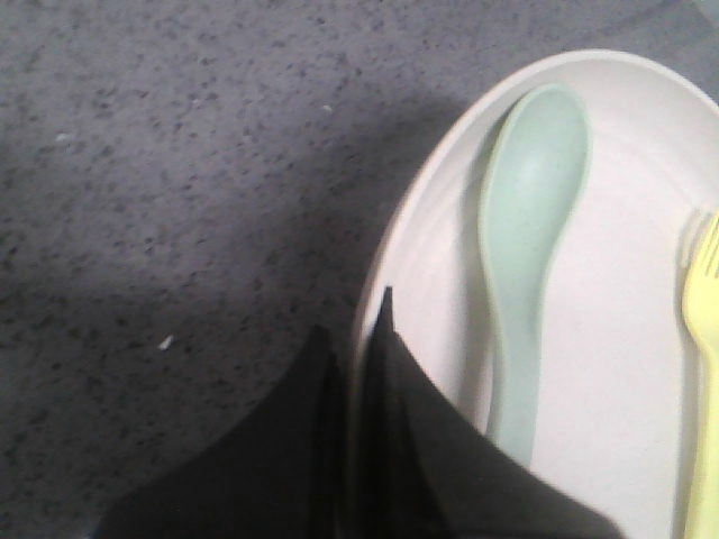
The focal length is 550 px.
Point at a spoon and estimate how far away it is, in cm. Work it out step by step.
Location: (537, 165)
Edges: (489, 408), (553, 83)
Size in the image = √((553 − 489)² + (408 − 83)²) = 331 px
Physical size ≈ 9.9 cm
Distance = focal length × physical size ÷ size in the image = 550 × 9.9 ÷ 331 = 16.5 cm
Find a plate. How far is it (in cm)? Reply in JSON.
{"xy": [618, 384], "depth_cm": 18.9}
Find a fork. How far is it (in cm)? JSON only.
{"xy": [700, 303], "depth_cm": 21.2}
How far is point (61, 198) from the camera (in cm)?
15.2
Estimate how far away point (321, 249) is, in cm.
19.4
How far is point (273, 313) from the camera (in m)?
0.18
